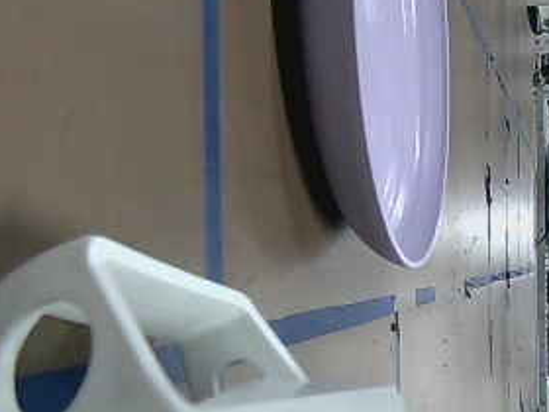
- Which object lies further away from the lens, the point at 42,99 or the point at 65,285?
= point at 42,99
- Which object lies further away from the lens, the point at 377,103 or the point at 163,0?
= point at 377,103
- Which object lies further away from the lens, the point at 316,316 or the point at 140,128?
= point at 316,316
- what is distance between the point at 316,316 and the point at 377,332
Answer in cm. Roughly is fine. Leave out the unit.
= 10
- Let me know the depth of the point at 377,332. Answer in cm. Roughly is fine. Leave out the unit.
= 42
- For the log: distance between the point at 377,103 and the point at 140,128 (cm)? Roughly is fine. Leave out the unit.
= 22
